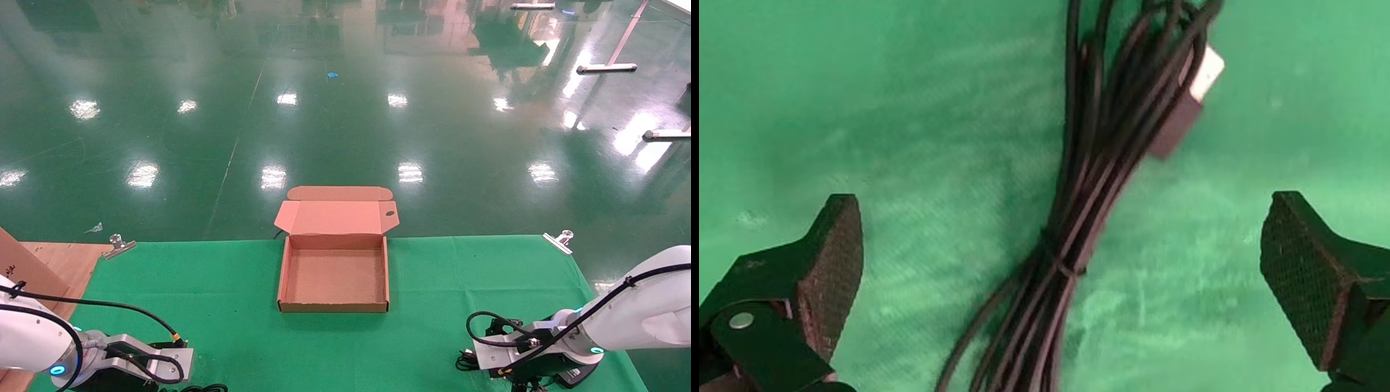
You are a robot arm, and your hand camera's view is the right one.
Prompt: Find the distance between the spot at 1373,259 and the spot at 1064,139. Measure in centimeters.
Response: 7.0 centimetres

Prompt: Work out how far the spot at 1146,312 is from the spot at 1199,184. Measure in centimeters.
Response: 3.7 centimetres

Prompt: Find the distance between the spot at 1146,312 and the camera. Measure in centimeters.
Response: 17.1 centimetres

